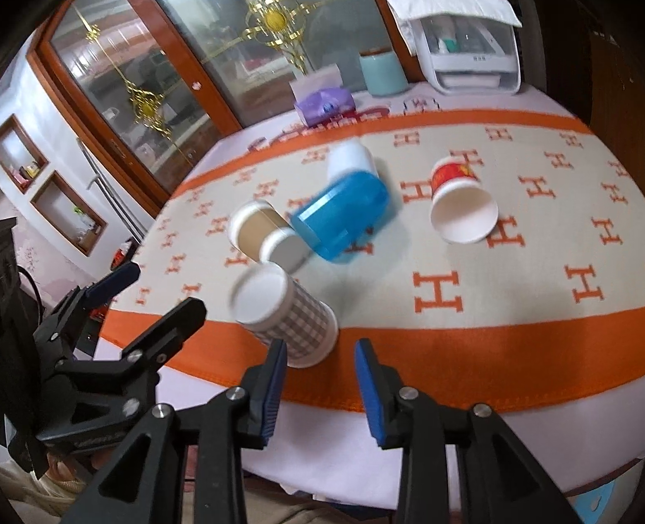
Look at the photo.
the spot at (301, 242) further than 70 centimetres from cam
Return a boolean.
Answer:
False
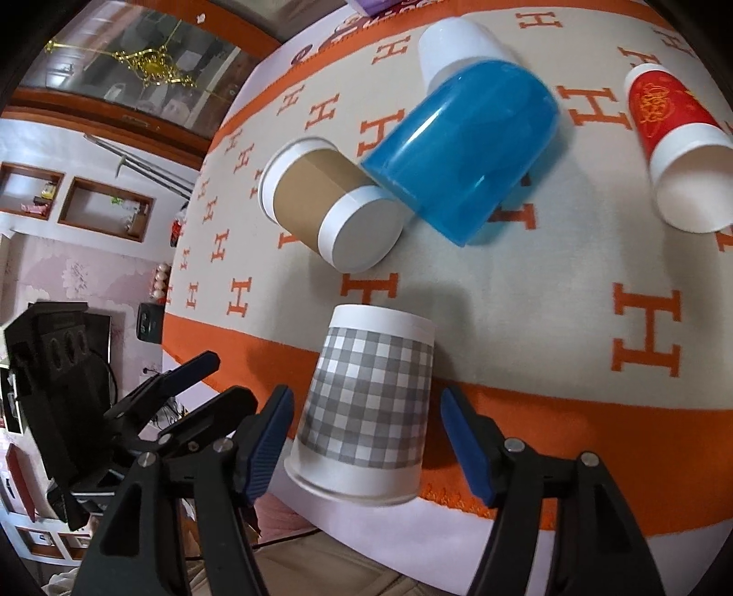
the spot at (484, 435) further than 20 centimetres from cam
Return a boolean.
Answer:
False
